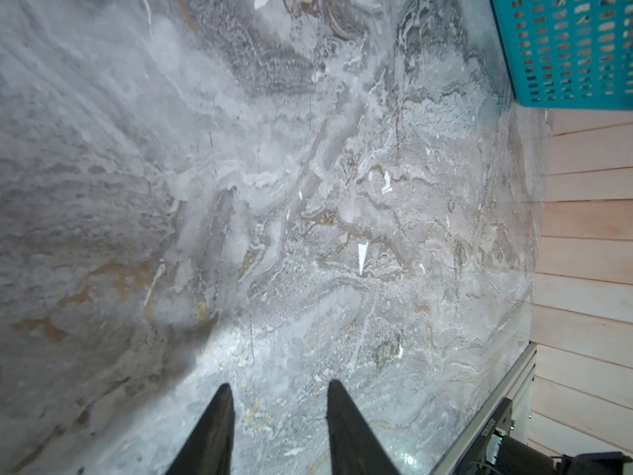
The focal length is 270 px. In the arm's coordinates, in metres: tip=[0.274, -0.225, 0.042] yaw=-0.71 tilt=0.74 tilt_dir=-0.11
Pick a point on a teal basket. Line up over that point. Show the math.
Teal basket: at (584, 50)
Where the gripper would land: (236, 363)
Gap right in the picture ~ 0.314 m
Gap up in the picture ~ 0.201 m
Picture right, in the arm's axes = (cos(yaw), sin(yaw)) = (cos(-0.71), sin(-0.71)) = (0.758, -0.652)
Picture up, in the arm's axes = (-sin(yaw), cos(yaw)) = (0.652, 0.758)
Move = gap right * picture right + gap up * picture up = 0.314 * (0.758, -0.652) + 0.201 * (0.652, 0.758) = (0.369, -0.052) m
Goal = tip + move = (0.274, -0.225) + (0.369, -0.052) = (0.643, -0.277) m
Distance to move = sqrt(0.369**2 + (-0.052)**2) = 0.373 m
Already lined up (within 0.02 m)? 0.373 >= 0.02, so no
